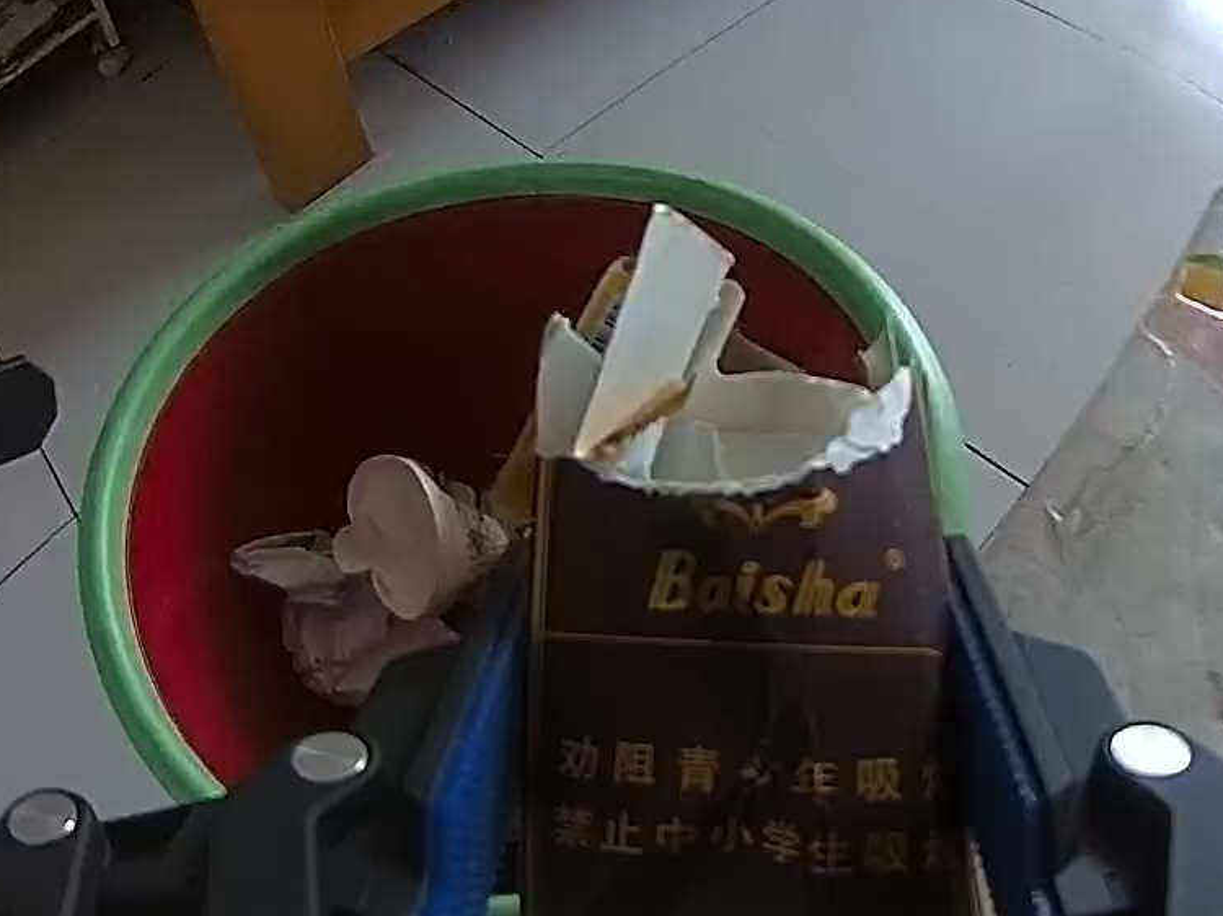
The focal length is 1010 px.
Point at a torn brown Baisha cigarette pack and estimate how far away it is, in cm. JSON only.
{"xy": [742, 799], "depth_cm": 9.1}
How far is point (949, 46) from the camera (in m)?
1.140
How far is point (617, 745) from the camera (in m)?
0.094
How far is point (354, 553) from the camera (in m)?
0.299
